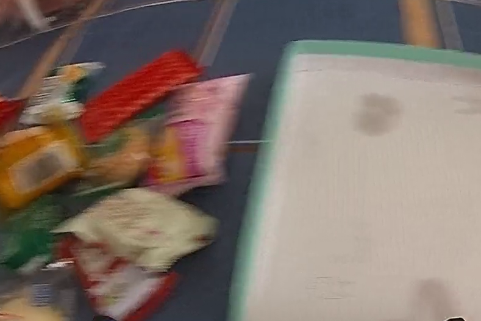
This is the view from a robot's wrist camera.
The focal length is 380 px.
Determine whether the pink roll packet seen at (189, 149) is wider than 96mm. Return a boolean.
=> False
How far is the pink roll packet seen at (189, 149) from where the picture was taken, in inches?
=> 9.4
